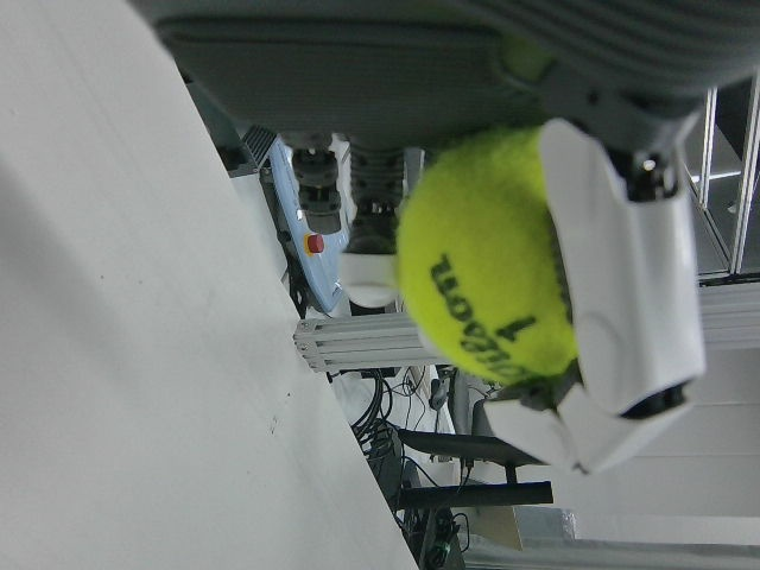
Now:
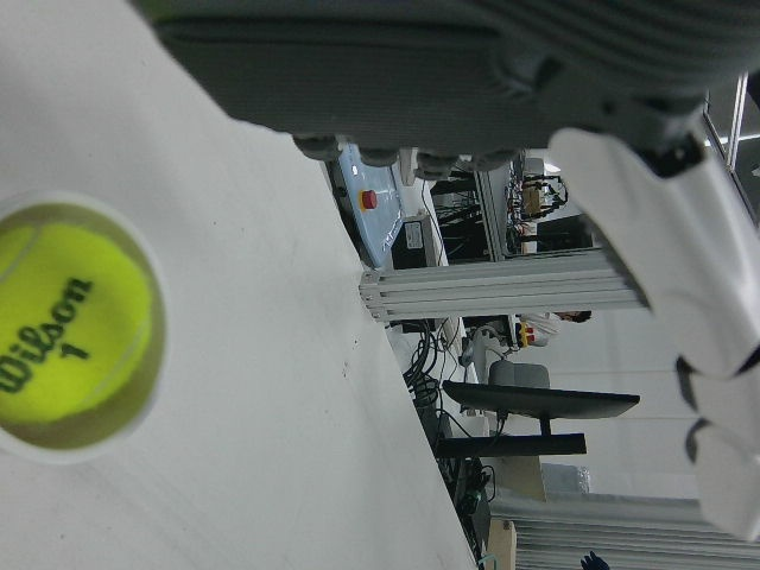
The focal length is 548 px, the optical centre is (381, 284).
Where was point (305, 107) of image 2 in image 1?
on the gripper
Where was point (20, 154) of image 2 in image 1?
out of view
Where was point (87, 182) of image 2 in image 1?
out of view
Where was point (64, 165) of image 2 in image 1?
out of view
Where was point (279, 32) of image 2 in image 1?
on the gripper
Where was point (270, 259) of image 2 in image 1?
[175, 314]
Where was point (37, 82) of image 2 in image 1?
out of view
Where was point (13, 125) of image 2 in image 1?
out of view
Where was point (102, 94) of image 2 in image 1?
out of view
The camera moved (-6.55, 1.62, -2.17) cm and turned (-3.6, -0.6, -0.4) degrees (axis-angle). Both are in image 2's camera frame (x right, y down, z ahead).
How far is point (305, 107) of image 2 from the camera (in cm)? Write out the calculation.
Same point in image 1: it moves with the camera, so can't triangulate
Depth by eye ≈ 9.2 cm
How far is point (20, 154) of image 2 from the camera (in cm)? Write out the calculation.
Same point in image 1: out of view, so can't triangulate
Depth by eye ≈ 25.6 cm
